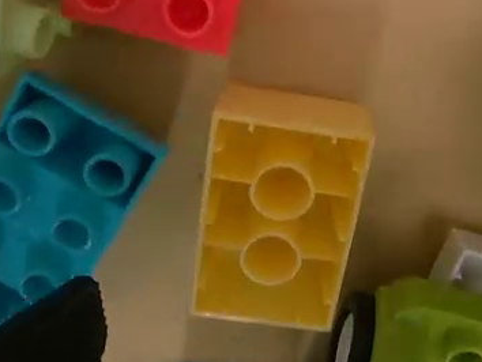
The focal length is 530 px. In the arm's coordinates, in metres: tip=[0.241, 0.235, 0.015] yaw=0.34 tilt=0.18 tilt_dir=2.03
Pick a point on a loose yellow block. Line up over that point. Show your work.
Loose yellow block: at (281, 207)
Spot straight below the gripper: (307, 240)
Error right in the picture ≈ -0.005 m
Error up in the picture ≈ 0.009 m
Picture right, in the arm's axes = (cos(yaw), sin(yaw)) = (cos(0.34), sin(0.34)) = (0.943, 0.333)
Picture up, in the arm's axes = (-sin(yaw), cos(yaw)) = (-0.333, 0.943)
Move = error right * picture right + error up * picture up = -0.005 * (0.943, 0.333) + 0.009 * (-0.333, 0.943) = (-0.008, 0.007) m
New position = tip + move = (0.241, 0.235) + (-0.008, 0.007) = (0.233, 0.242) m
Length of the move = sqrt((-0.008)^2 + 0.007^2) = 0.011 m
Lined up already (within 0.02 m)? 0.011 < 0.02, so yes
